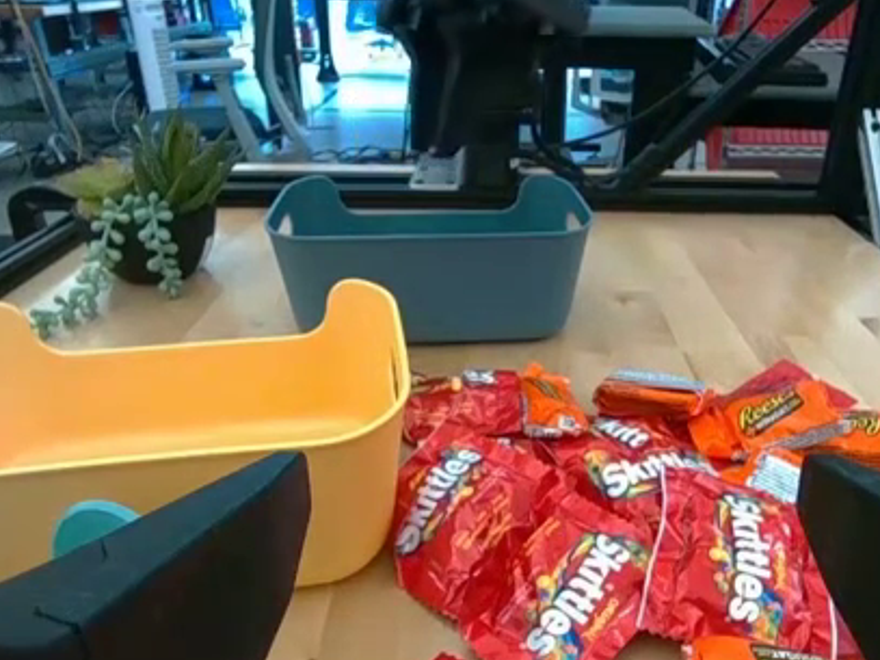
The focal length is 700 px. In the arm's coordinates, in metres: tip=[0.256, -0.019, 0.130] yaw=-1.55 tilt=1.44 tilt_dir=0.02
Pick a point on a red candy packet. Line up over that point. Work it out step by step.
Red candy packet: at (548, 637)
Spot straight below the gripper: below the picture
Gap right in the picture ~ 0.006 m
Gap up in the picture ~ 0.087 m
Picture right, in the arm's axes = (cos(yaw), sin(yaw)) = (cos(-1.55), sin(-1.55)) = (0.021, -1.000)
Picture up, in the arm's axes = (-sin(yaw), cos(yaw)) = (1.000, 0.021)
Move = gap right * picture right + gap up * picture up = 0.006 * (0.021, -1.000) + 0.087 * (1.000, 0.021) = (0.087, -0.004) m
Target = tip + move = (0.256, -0.019) + (0.087, -0.004) = (0.343, -0.023) m
Distance to move = sqrt(0.087**2 + (-0.004)**2) = 0.087 m
Lined up to begin with (within 0.02 m)? 0.087 >= 0.02, so no
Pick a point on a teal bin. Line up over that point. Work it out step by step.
Teal bin: at (476, 269)
Spot straight below the gripper: below the picture
Gap right in the picture ~ -0.026 m
Gap up in the picture ~ 0.314 m
Picture right, in the arm's axes = (cos(yaw), sin(yaw)) = (cos(-1.55), sin(-1.55)) = (0.021, -1.000)
Picture up, in the arm's axes = (-sin(yaw), cos(yaw)) = (1.000, 0.021)
Move = gap right * picture right + gap up * picture up = -0.026 * (0.021, -1.000) + 0.314 * (1.000, 0.021) = (0.313, 0.033) m
Target = tip + move = (0.256, -0.019) + (0.313, 0.033) = (0.569, 0.014) m
Distance to move = sqrt(0.313**2 + 0.033**2) = 0.315 m
Lined up to begin with (within 0.02 m)? 0.315 >= 0.02, so no
